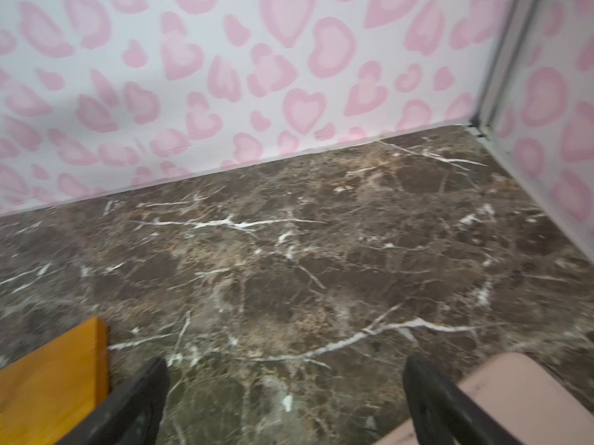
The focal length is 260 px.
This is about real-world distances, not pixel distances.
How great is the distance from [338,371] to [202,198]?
317 mm

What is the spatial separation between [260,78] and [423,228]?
12.27 inches

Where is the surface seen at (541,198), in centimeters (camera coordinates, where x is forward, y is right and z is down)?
(31.2, 28.3, -2.6)

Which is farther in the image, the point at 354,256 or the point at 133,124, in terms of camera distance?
the point at 133,124

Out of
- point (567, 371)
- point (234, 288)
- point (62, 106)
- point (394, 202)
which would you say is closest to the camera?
point (567, 371)

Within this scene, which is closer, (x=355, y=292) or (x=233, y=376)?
(x=233, y=376)

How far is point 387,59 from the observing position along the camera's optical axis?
1.277 ft

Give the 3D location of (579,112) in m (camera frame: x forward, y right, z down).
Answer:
(0.320, 0.333, -0.122)

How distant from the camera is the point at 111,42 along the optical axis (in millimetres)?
353

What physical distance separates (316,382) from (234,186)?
0.981 feet

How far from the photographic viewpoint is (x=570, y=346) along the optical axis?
0.21 m

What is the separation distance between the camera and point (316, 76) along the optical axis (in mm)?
399

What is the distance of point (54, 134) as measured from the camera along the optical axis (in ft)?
1.42

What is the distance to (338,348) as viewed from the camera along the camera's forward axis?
239 millimetres

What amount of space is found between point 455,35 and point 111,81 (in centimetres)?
51.6

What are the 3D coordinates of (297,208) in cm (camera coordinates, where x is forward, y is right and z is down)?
(36.6, -0.1, -1.9)

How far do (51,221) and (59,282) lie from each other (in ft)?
0.57

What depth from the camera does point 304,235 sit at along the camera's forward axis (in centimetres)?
33.1

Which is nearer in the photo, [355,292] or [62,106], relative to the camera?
[355,292]

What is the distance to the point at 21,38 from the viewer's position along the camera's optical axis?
34.1 cm

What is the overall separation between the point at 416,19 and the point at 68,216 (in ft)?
2.14

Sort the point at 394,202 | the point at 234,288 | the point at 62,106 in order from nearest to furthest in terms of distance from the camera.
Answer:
the point at 234,288 < the point at 394,202 < the point at 62,106

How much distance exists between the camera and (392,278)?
0.27 meters
